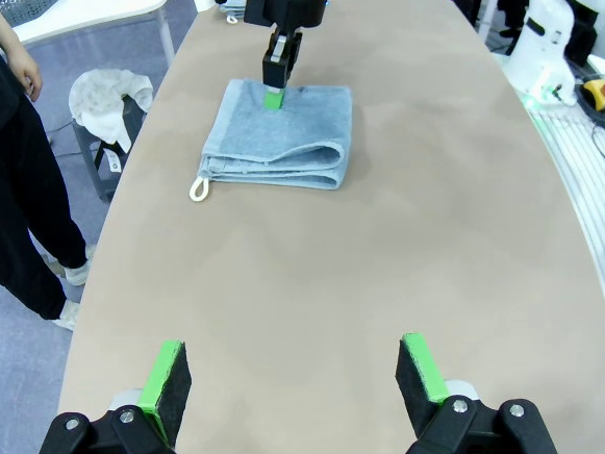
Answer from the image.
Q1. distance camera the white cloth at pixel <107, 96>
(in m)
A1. Looking through the camera, the white cloth at pixel <107, 96> is about 1.22m away.

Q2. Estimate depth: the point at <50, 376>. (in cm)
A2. The estimated depth of the point at <50, 376> from the camera is 110cm.

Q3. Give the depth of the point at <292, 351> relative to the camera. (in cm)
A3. The camera is separated from the point at <292, 351> by 33cm.

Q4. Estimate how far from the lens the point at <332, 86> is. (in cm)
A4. The depth of the point at <332, 86> is 52cm.

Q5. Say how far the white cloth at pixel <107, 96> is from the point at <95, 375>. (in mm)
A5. Measured point to point, the white cloth at pixel <107, 96> and the point at <95, 375> are 1223mm apart.

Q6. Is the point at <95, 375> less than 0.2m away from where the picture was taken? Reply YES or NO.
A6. NO

